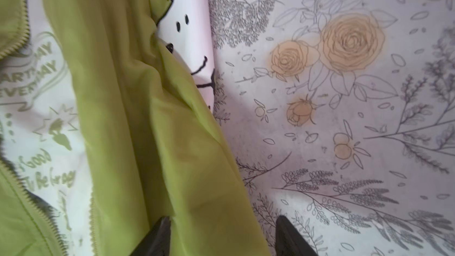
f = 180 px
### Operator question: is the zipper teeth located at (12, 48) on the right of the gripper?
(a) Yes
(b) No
b

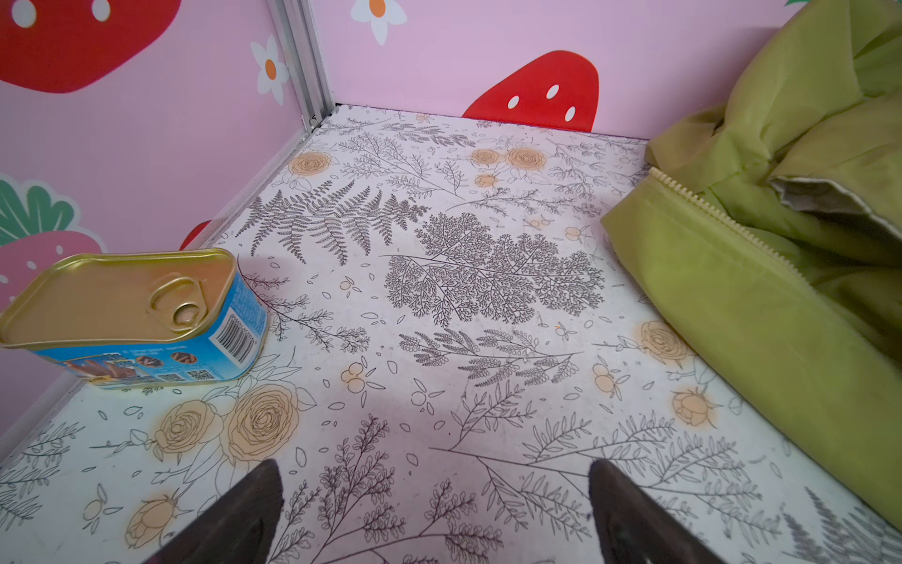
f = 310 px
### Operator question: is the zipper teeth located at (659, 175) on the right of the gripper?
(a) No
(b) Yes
b

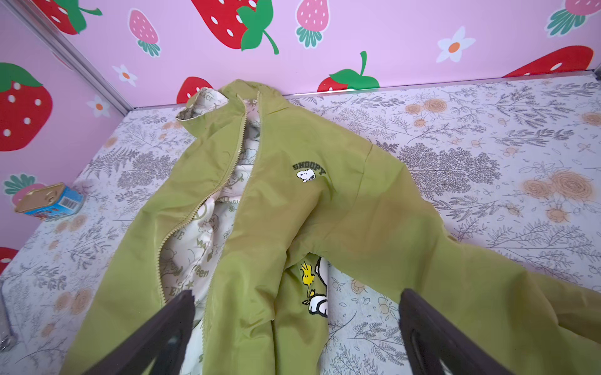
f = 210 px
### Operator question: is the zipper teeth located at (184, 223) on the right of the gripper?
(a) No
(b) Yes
a

